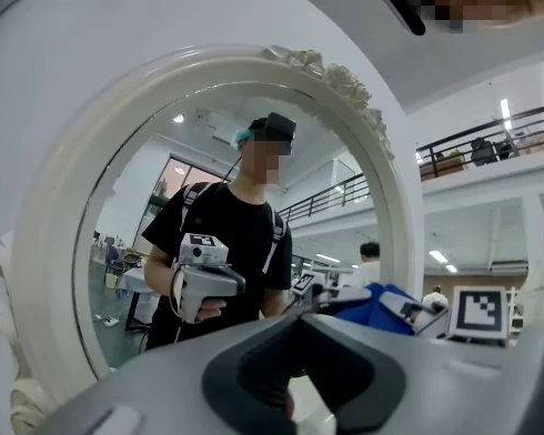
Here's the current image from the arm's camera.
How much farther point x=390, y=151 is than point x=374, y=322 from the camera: 7.4 centimeters.
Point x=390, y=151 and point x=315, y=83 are 19.0 centimeters apart.
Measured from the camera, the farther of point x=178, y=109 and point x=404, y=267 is point x=404, y=267.
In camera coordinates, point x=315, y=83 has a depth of 23.0 centimeters.
